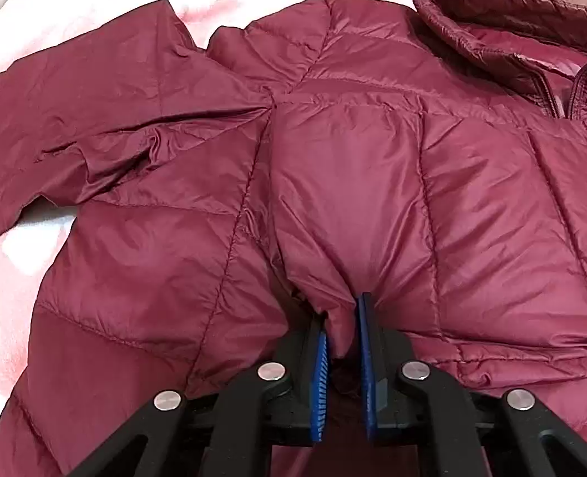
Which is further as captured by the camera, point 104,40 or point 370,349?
point 104,40

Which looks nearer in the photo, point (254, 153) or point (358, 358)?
point (358, 358)

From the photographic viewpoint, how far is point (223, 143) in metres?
0.159

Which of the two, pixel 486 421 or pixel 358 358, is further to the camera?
pixel 358 358

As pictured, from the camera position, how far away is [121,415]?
92 millimetres

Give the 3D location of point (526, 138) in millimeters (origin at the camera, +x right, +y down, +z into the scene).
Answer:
(130, -55, 153)

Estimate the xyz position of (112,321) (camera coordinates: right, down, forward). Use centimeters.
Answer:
(-6.8, 3.1, 11.2)

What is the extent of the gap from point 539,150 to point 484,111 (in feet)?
0.140

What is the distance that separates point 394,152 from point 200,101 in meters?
0.105

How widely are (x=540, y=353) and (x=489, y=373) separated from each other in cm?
2.4

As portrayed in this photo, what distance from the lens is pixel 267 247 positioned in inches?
5.10

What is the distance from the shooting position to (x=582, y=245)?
0.110 metres

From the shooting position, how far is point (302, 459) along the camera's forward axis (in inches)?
3.48

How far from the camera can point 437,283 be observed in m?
0.114

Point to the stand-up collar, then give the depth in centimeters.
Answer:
(537, 23), 18.8 centimeters

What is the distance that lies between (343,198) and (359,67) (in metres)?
0.108

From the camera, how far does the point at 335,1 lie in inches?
8.83

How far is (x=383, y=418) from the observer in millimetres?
66
